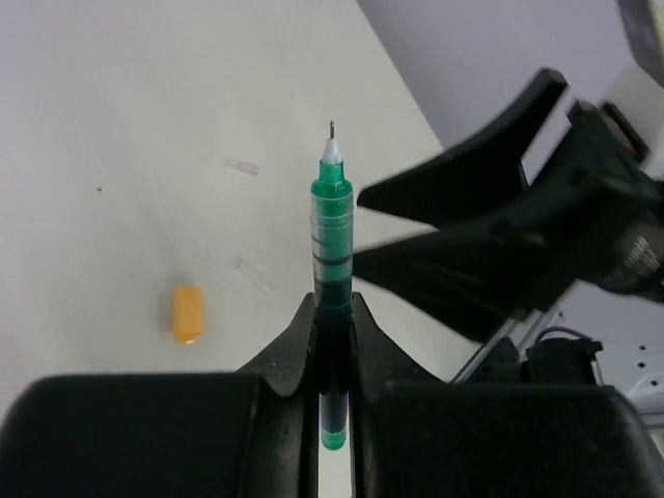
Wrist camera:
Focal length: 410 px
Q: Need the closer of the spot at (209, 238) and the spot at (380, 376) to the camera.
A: spot at (380, 376)
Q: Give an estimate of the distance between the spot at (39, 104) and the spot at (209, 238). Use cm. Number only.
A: 17.6
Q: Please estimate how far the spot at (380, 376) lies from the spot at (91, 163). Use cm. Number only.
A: 36.0
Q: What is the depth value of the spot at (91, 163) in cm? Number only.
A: 34.5
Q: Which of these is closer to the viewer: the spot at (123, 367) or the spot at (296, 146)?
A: spot at (123, 367)
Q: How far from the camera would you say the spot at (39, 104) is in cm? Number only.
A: 33.8
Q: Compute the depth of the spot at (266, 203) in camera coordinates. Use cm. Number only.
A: 43.9
